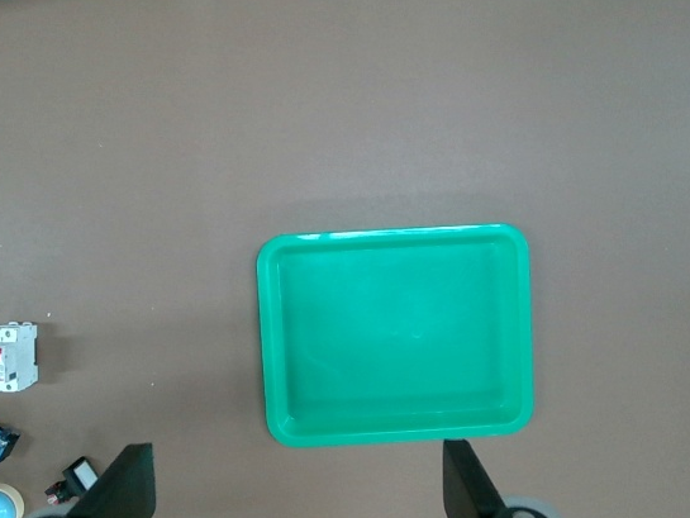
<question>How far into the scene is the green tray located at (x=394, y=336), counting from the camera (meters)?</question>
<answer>0.626m.</answer>
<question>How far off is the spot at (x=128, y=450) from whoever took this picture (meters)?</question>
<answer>0.136m.</answer>
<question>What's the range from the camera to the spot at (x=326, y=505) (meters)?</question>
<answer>0.629m.</answer>
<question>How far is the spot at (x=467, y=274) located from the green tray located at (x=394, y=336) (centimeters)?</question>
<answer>12.2cm.</answer>
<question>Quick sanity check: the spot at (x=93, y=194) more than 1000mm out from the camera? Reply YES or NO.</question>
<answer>NO.</answer>
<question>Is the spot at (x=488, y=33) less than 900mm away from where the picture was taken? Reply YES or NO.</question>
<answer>YES.</answer>
